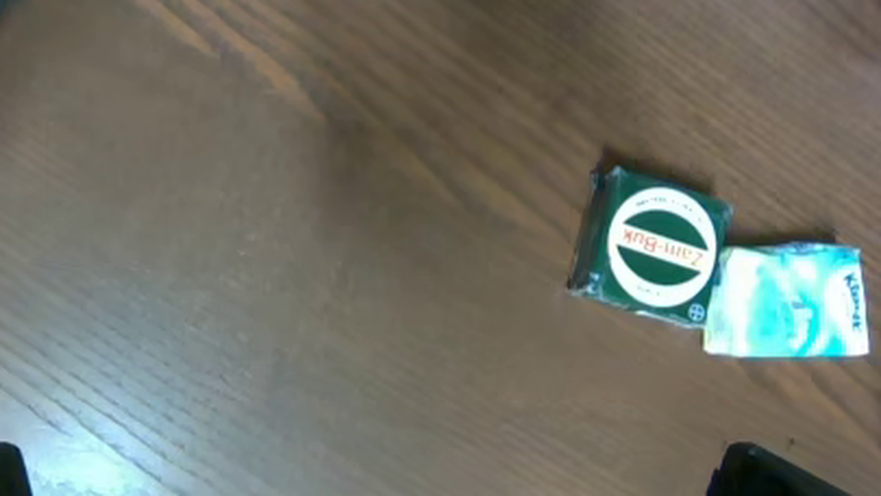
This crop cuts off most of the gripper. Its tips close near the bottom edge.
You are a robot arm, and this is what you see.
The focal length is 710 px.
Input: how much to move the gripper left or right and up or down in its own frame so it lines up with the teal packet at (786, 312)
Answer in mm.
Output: To center the teal packet at (786, 312) on the tool axis, the gripper moves 200 millimetres to the right and 106 millimetres down.
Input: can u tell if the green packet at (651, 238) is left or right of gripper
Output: Confirmed: right.
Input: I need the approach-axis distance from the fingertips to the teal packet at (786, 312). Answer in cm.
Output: Estimated 21.3 centimetres.
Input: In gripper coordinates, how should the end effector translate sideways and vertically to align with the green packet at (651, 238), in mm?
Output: Move the gripper 135 millimetres to the right and 74 millimetres down.
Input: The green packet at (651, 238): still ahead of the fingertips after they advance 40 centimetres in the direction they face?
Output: no
